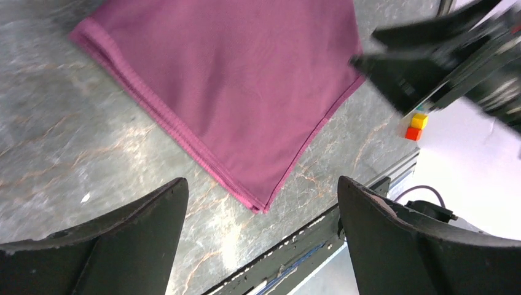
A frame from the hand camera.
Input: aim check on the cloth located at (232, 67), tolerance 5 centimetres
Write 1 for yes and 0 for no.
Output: 1
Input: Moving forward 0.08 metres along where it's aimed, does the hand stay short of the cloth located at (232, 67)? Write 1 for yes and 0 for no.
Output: 1
